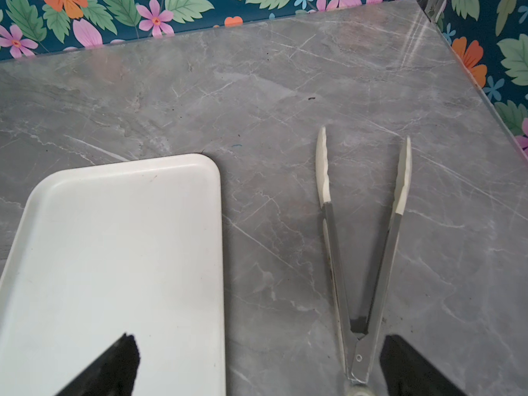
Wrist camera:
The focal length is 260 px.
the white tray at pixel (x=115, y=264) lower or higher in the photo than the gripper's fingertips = higher
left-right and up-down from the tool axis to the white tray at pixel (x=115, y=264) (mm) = left 143, down 88
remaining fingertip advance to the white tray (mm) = 150
